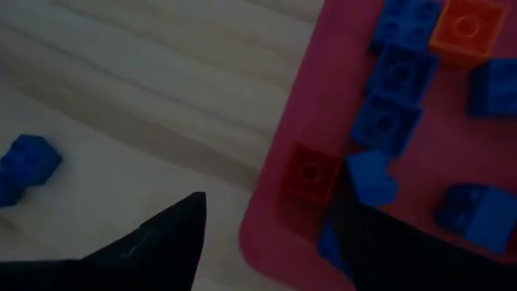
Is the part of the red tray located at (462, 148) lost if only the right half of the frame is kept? No
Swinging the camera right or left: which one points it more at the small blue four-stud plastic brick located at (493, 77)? Right
